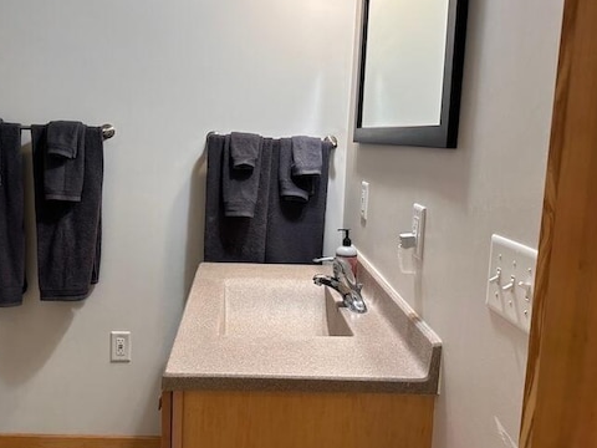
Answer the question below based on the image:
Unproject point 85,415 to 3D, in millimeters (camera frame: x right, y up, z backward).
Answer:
(-845, -755, -1977)

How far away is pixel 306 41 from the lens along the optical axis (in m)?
1.86

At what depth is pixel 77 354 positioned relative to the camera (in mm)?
1941

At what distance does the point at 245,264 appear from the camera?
6.02 ft

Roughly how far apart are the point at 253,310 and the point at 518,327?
95 centimetres

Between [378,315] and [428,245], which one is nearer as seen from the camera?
[428,245]

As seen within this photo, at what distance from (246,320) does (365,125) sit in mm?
713

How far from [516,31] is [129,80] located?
1.43 metres

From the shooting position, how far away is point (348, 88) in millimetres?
1905

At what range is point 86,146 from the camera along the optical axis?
1747 millimetres

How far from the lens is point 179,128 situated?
1.86 metres

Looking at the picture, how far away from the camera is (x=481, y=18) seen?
868 mm

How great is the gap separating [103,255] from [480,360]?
4.82 feet

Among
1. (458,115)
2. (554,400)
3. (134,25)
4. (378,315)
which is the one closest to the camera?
(554,400)

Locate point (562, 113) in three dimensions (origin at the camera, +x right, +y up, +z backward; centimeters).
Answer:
(23, 10, -46)

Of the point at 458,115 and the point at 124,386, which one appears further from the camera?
the point at 124,386

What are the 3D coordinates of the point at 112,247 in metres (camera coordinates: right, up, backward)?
(-0.71, -0.09, -1.89)

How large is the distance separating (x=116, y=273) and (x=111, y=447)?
702 mm

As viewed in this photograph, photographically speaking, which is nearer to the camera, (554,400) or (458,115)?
(554,400)

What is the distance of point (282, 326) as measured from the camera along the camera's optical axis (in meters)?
1.57

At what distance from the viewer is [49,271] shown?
70.2 inches

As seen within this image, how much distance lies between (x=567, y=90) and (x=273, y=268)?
142 centimetres

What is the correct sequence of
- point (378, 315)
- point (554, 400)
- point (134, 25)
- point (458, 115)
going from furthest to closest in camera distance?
point (134, 25)
point (378, 315)
point (458, 115)
point (554, 400)
